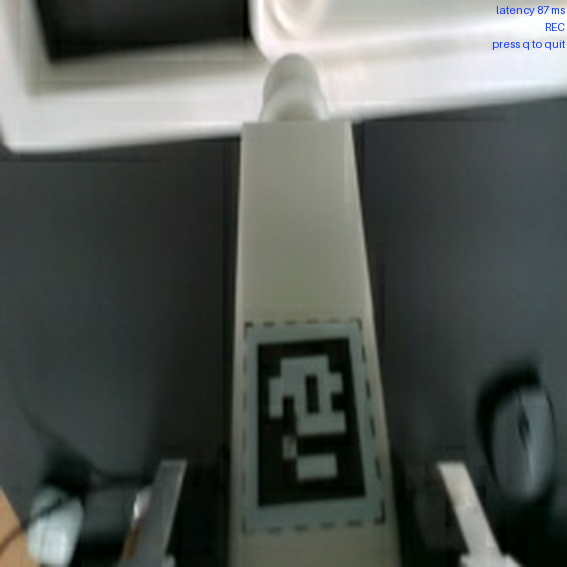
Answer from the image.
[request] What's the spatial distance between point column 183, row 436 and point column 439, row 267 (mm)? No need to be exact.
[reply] 267 mm.
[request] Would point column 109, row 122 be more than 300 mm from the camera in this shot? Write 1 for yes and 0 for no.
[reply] 0
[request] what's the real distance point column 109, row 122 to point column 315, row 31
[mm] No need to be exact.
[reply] 131 mm.
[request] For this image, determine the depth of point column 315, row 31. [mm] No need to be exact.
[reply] 238 mm.
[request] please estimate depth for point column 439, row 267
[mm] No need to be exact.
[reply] 338 mm.
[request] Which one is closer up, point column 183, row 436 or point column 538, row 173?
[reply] Point column 538, row 173.
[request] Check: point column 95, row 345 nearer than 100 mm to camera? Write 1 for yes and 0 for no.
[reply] 0
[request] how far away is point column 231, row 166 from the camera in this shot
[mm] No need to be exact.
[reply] 297 mm.
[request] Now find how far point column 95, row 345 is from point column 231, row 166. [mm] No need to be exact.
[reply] 169 mm.
